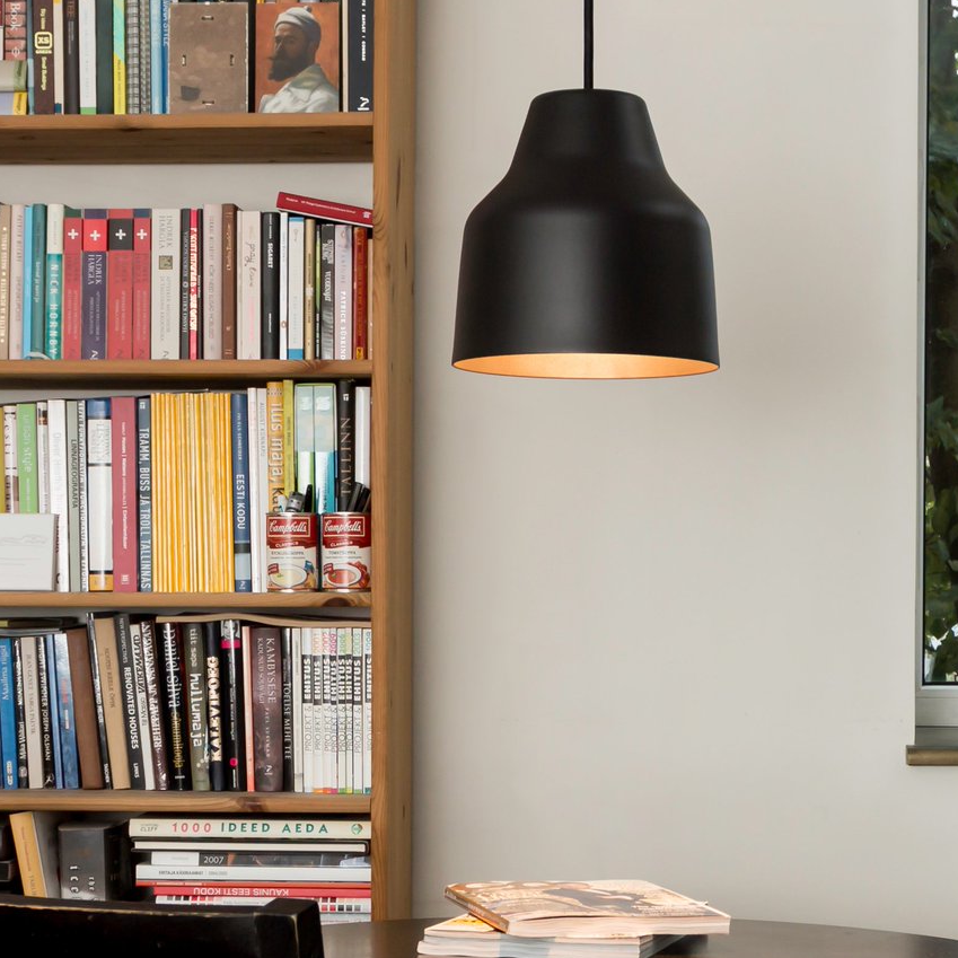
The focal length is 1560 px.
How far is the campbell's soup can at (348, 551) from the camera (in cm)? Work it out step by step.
Endpoints: (345, 512), (345, 591)
Real span: about 11.6 cm
Span in pixels = 591 - 512 = 79 px
Depth = focal length * real span / span in pixels = 1560 * 11.6 / 79 = 229.1 cm
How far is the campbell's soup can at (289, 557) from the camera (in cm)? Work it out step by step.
Endpoints: (291, 513), (292, 592)
Real span: about 11.6 cm
Span in pixels = sqrt((292 - 291)^2 + (592 - 513)^2) = 79 px
Depth = focal length * real span / span in pixels = 1560 * 11.6 / 79 = 229.1 cm
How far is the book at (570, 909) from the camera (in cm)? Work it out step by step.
Endpoints: (463, 909), (716, 909)
Real span: about 28.8 cm
Span in pixels = 716 - 463 = 253 px
Depth = focal length * real span / span in pixels = 1560 * 28.8 / 253 = 177.6 cm
